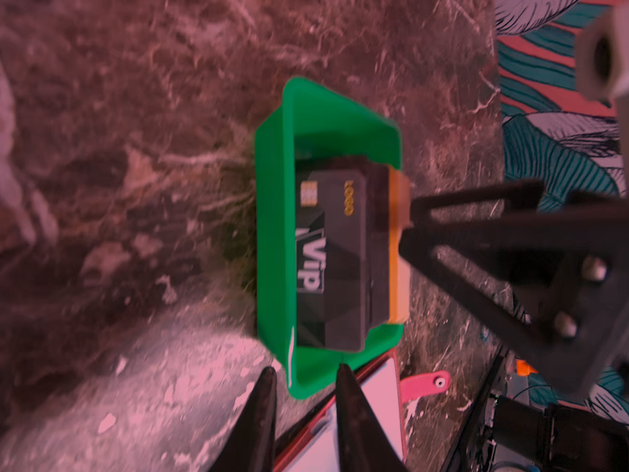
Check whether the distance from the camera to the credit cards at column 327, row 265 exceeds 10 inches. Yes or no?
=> no
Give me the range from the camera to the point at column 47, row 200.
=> Its depth is about 3.5 inches.
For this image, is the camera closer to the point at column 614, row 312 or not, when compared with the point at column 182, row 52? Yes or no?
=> yes
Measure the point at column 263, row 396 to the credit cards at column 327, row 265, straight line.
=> Just about 2.7 inches.
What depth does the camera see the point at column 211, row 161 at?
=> Looks like 5.0 inches.
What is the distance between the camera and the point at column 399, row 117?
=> Approximately 9.8 inches.
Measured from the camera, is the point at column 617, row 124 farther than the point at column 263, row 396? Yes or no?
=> yes
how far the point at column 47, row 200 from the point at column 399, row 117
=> Around 9.9 inches.
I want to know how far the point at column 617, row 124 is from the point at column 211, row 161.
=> It's about 25.8 inches.
